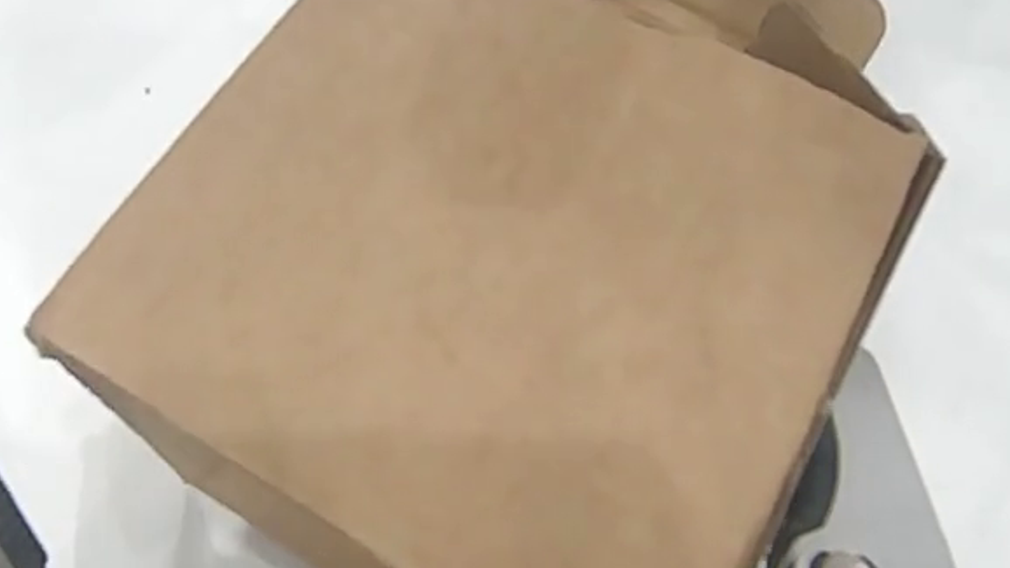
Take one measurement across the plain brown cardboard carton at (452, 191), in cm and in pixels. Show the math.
Physical size: about 8.2 cm
Edges: (247, 59), (819, 428)
Apparent size = sqrt((819 - 247)^2 + (428 - 59)^2) = 681 px
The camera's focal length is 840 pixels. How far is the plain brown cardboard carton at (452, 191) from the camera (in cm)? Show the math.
Depth = focal length * physical size / apparent size = 840 * 8.2 / 681 = 10.1 cm
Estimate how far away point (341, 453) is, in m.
0.087
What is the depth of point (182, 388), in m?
0.090
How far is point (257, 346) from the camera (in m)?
0.091
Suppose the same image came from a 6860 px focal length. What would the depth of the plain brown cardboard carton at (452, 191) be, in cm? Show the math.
Depth = focal length * physical size / apparent size = 6860 * 8.2 / 681 = 82.6 cm
